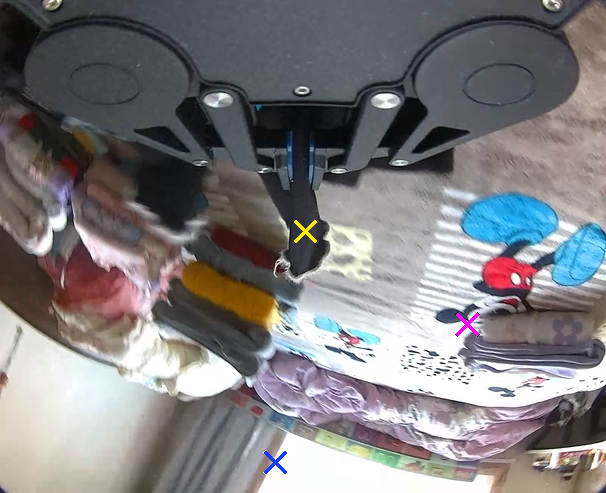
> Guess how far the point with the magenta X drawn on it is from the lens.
Roughly 446 mm
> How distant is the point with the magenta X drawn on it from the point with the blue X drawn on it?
Roughly 1707 mm
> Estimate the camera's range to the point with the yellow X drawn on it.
Roughly 152 mm
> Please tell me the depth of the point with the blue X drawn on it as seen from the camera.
Roughly 1474 mm
